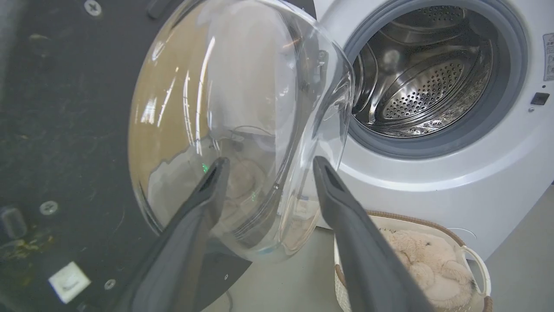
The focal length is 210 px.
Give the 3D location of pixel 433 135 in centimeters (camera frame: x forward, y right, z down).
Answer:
(48.8, 36.8, -3.5)

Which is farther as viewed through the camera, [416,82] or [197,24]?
[416,82]

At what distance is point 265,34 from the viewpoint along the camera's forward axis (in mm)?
176

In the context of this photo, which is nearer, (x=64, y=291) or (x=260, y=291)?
(x=64, y=291)

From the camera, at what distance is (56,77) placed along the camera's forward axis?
0.102m

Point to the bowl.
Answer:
(243,121)

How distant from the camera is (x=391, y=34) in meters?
0.679

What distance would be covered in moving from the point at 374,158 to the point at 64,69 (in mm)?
548

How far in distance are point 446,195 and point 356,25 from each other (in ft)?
1.434

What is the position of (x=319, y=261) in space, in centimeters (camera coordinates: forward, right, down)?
(61.5, 12.5, 32.6)

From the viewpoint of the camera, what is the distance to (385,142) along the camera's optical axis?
0.508 meters

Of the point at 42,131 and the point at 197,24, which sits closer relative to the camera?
the point at 42,131

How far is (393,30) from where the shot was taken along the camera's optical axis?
26.35 inches

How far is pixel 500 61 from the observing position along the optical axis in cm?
36.2

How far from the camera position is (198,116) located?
6.32 inches

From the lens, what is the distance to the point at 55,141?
0.353ft

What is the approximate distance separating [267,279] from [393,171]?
438 mm

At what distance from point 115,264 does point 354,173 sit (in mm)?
511
